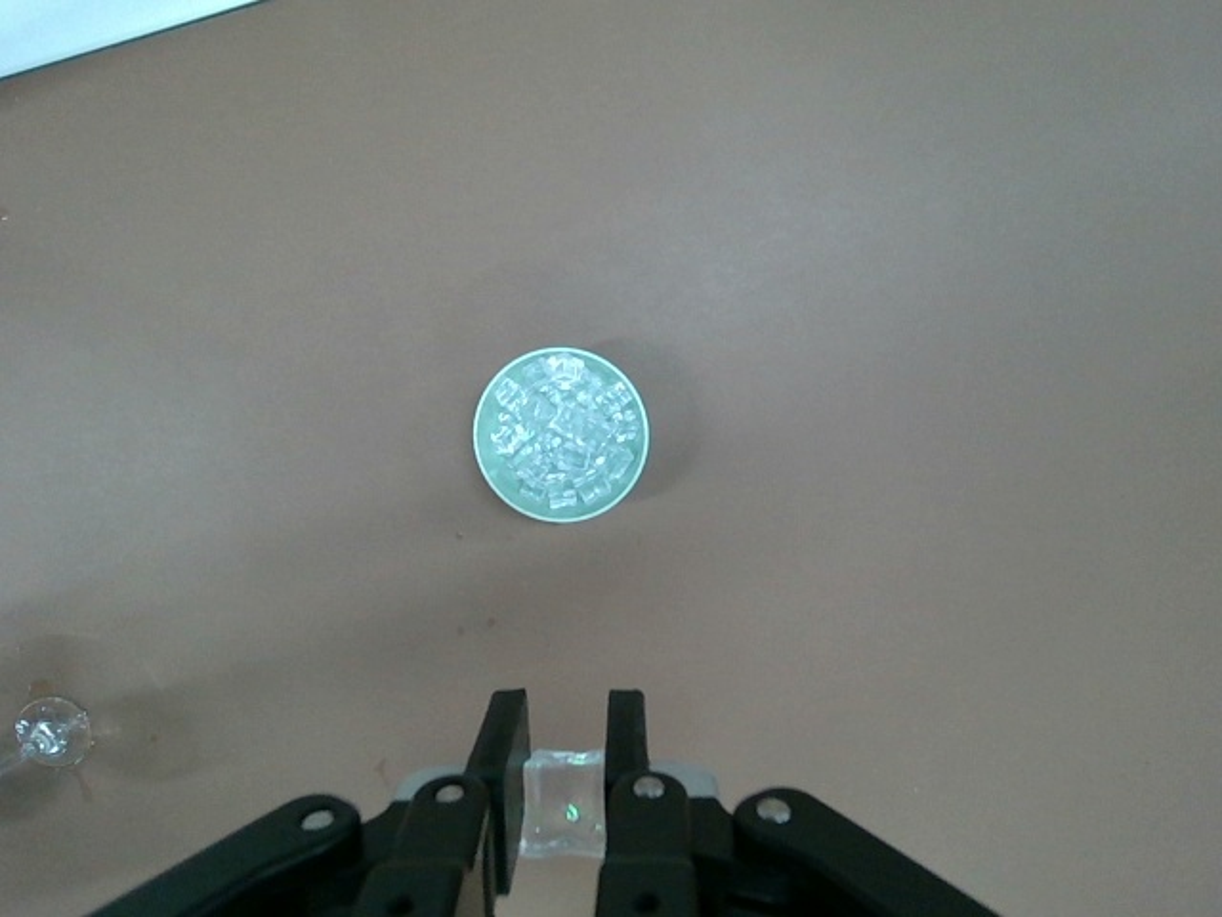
**Is the green bowl small enough across to fit a 0.066 m opening?**
no

**What distance separates the green bowl from the camera? Measure in m.**
Its depth is about 0.583 m.

